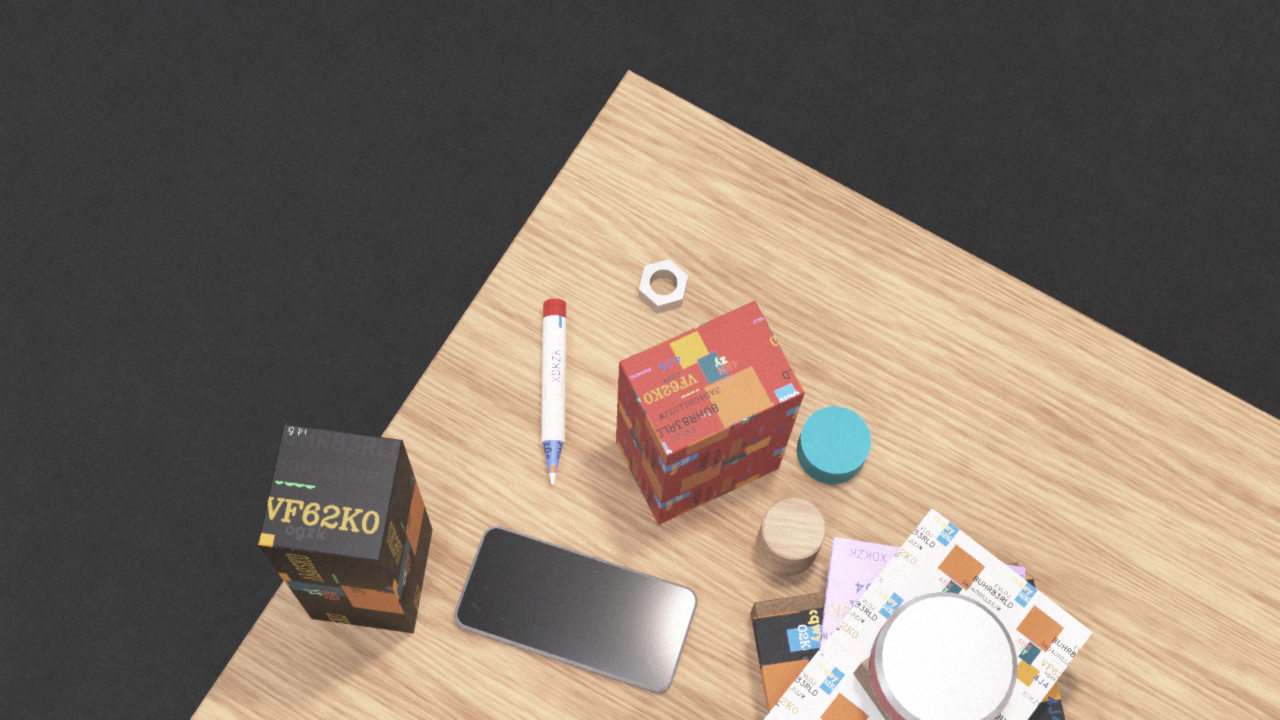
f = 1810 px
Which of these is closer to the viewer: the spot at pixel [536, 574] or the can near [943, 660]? The can near [943, 660].
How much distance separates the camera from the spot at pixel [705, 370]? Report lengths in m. 1.12 metres.
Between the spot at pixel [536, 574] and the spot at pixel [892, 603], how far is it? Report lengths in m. 0.25 metres.
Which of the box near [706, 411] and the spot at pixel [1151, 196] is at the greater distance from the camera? The spot at pixel [1151, 196].
